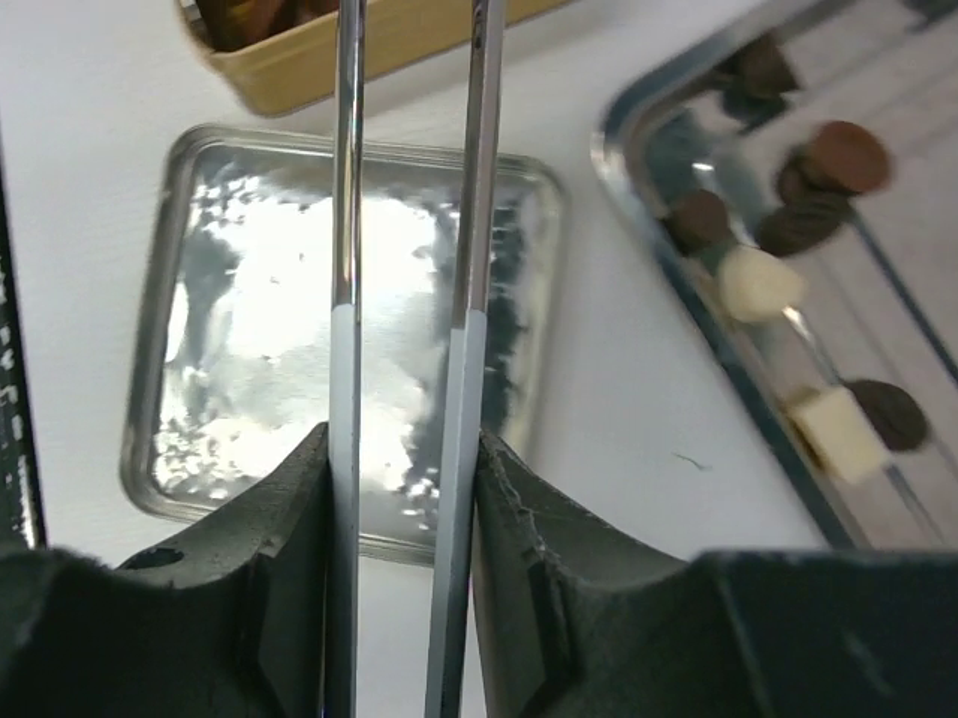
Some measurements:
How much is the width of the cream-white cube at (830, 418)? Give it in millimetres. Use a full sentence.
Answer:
To fit around the cream-white cube at (830, 418), the fingers should spread 24 mm.
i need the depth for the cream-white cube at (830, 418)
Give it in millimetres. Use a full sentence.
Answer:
Seen from the camera, the cream-white cube at (830, 418) lies at a depth of 266 mm.
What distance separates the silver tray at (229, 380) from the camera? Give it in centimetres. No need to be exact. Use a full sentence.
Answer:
The camera sees the silver tray at (229, 380) at a depth of 30 cm.
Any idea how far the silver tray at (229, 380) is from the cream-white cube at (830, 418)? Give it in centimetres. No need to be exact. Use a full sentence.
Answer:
The distance separating the silver tray at (229, 380) and the cream-white cube at (830, 418) is roughly 26 cm.
